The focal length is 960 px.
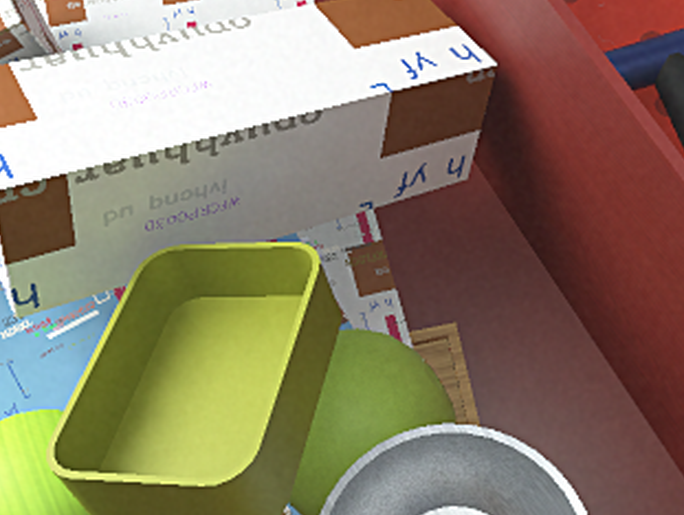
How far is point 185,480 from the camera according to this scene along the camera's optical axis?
0.952 ft

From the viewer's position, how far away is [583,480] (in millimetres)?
493

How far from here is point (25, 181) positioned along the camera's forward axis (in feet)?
1.091

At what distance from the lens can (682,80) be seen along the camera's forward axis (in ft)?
1.763

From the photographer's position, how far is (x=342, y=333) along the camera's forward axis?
0.383m

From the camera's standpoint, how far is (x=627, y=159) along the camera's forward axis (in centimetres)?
34.7

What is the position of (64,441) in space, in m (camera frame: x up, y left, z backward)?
(-0.060, 0.091, -0.320)

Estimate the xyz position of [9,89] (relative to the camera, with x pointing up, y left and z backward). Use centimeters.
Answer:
(6.3, 12.4, -36.6)

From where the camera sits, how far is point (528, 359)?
0.517m

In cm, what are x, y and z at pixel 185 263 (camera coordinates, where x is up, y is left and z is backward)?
(-0.2, 6.0, -37.3)

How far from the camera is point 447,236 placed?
54.6 cm

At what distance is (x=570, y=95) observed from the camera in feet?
1.205
